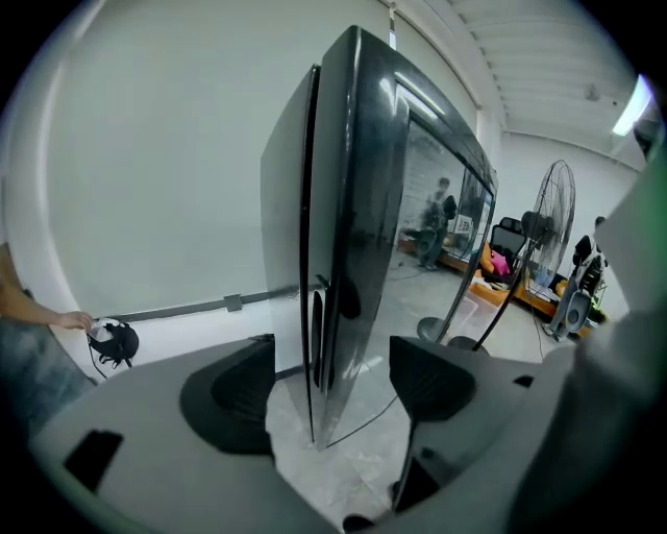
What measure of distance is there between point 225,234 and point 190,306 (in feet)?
1.40

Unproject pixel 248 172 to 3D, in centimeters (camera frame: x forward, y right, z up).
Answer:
(49.5, -32.2, 34.3)

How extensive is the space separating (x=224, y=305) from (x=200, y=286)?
167mm

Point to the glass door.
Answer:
[349,241]

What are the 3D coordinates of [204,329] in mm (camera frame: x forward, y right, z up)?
(584, -612, -307)

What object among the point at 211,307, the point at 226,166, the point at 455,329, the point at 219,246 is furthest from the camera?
the point at 455,329

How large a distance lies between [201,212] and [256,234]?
0.24 meters

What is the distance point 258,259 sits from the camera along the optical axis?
686mm

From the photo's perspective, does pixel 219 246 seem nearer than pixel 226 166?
No

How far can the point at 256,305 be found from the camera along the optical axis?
0.78 m

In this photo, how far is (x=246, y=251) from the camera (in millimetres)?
639

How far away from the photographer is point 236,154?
0.44 metres

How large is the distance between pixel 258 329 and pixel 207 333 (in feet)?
0.81

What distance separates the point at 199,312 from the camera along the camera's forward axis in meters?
0.64

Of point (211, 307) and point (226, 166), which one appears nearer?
point (226, 166)

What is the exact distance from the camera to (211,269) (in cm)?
58.4

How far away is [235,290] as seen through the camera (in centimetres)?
69.4

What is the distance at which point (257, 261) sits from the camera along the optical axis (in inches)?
27.05
